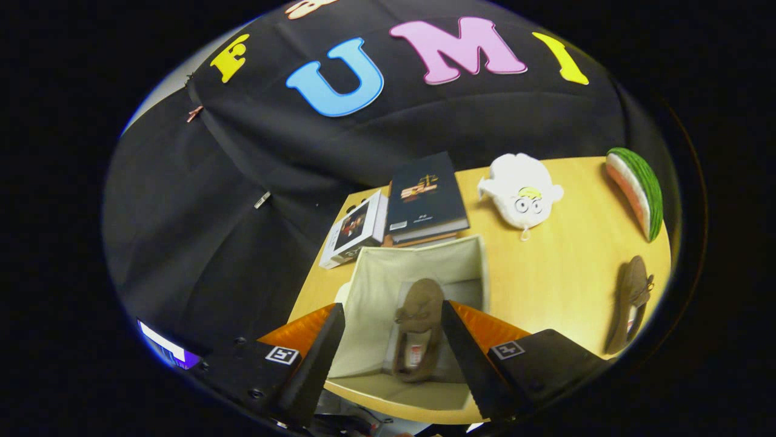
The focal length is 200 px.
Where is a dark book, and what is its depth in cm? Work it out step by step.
Pixel: (425, 193)
Edge pixels: (387, 210), (459, 189)
Size in pixels = sqrt((459 - 387)^2 + (210 - 189)^2) = 75 px
Actual size ≈ 16.4 cm
Depth = focal length * actual size / size in pixels = 200 * 16.4 / 75 = 43.7 cm
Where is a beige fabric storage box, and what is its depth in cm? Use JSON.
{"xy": [388, 286], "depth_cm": 34.2}
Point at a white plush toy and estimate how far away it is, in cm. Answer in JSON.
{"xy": [521, 191], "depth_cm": 32.8}
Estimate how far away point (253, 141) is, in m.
0.601
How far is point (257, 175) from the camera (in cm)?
73.6
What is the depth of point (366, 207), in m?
0.540
